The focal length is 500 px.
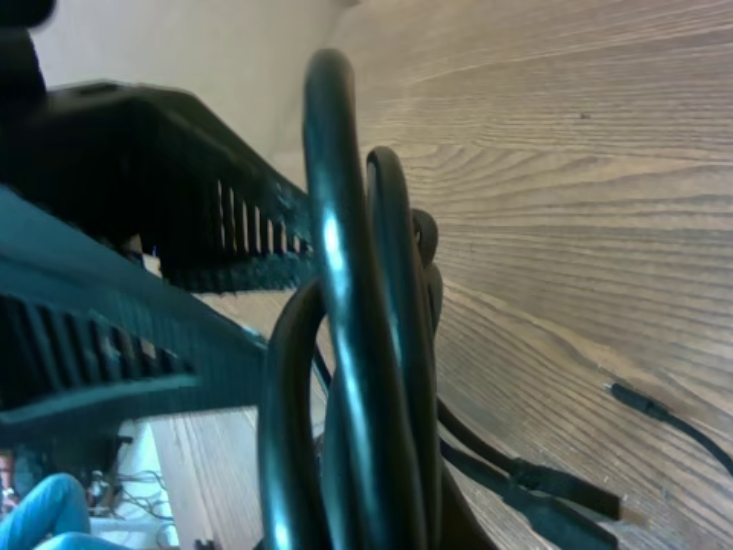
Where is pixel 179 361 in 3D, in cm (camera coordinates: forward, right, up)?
(10.1, -3.7, -1.7)

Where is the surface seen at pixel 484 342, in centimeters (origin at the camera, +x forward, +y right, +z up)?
(35.4, 8.6, -4.9)

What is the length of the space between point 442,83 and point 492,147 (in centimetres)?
14.7

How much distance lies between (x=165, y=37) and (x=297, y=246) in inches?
31.59

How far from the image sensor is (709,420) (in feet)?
0.742

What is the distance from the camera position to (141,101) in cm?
14.4

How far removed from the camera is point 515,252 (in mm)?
361

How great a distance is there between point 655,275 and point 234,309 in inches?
24.08

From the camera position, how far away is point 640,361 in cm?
26.2

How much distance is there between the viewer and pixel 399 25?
0.681 metres

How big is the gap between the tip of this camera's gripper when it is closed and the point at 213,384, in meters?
0.038

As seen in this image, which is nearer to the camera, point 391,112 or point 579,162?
point 579,162

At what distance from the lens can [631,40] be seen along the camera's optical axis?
347 millimetres

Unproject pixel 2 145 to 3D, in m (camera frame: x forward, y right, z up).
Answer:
(0.114, -0.081, 0.029)

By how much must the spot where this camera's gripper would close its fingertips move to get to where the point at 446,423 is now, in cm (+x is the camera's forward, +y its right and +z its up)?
(25.8, 5.3, -7.2)

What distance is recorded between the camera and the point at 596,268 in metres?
0.303

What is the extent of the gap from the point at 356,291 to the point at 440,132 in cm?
46.8

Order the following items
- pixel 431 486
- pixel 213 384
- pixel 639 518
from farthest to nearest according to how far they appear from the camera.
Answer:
pixel 639 518 → pixel 213 384 → pixel 431 486

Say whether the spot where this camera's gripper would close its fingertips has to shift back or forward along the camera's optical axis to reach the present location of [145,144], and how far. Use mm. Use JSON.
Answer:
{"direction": "forward", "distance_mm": 55}

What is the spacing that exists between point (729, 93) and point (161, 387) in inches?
13.11

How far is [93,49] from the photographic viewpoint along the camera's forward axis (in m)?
0.758

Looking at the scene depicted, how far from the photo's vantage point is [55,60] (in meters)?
0.740

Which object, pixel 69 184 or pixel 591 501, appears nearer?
pixel 69 184

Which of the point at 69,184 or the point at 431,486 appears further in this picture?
the point at 69,184

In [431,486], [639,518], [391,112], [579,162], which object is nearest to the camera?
[431,486]

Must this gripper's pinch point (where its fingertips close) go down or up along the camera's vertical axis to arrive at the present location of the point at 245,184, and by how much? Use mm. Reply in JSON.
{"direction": "up", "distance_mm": 60}

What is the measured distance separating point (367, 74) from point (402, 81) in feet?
0.378
